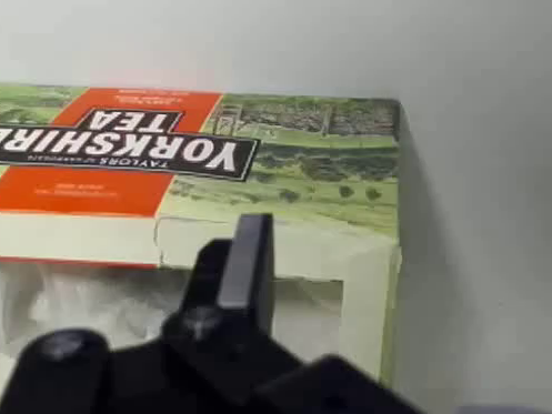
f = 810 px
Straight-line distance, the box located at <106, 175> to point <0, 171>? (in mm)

roughly 44 mm

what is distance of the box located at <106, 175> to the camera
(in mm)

roughly 332 mm

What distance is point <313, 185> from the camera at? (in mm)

roughly 325 mm

